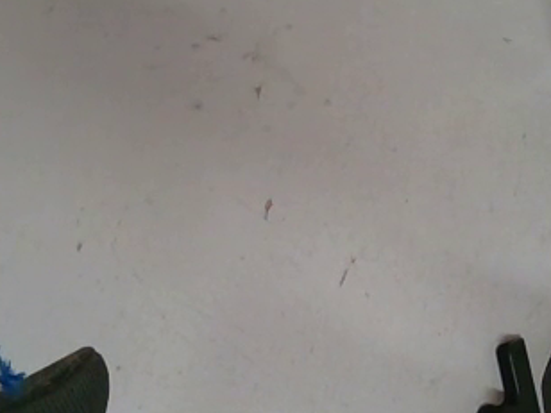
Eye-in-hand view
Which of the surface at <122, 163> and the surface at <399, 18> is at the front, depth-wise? surface at <122, 163>
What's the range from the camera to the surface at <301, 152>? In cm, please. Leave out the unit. 38.8
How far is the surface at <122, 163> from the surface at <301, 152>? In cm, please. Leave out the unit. 9.5
